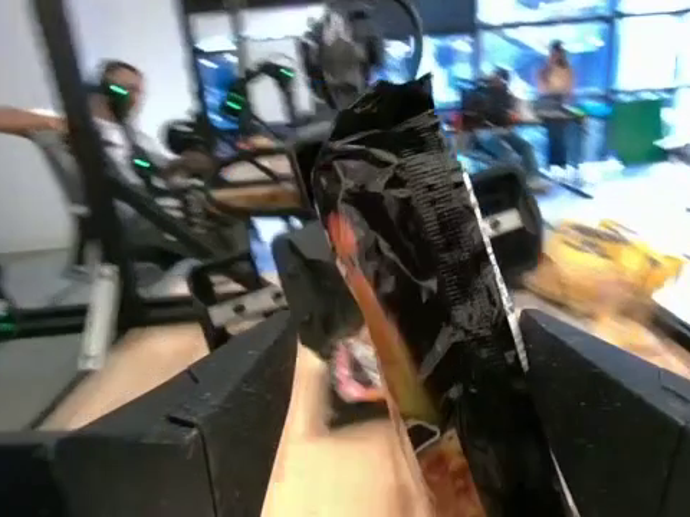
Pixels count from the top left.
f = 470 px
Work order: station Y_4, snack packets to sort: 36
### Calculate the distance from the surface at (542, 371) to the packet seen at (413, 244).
40 millimeters

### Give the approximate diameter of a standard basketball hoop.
About 46 cm (18 inches)

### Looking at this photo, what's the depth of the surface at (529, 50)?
4103 millimeters

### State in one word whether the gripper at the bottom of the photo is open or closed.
Closed

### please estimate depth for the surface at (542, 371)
93 millimeters

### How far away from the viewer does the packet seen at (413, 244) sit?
112 millimeters

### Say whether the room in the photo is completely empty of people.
No, people are visible.

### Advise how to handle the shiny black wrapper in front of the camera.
Grip it gently to avoid tearing it.

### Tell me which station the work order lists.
Station Y_4

